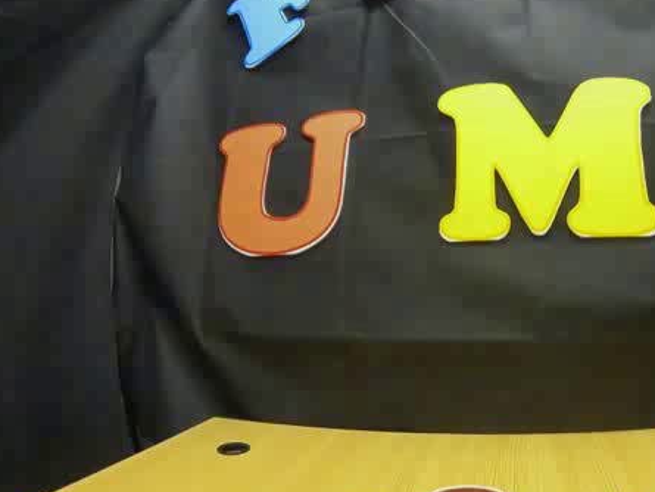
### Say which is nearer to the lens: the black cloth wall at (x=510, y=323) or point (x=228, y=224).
the black cloth wall at (x=510, y=323)

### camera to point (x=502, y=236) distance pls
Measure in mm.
approximately 646 mm

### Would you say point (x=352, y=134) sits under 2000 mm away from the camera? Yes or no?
yes

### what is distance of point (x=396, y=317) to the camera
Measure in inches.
approximately 27.2 in

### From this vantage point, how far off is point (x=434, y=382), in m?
approximately 0.652 m

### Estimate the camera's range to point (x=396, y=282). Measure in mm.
approximately 702 mm

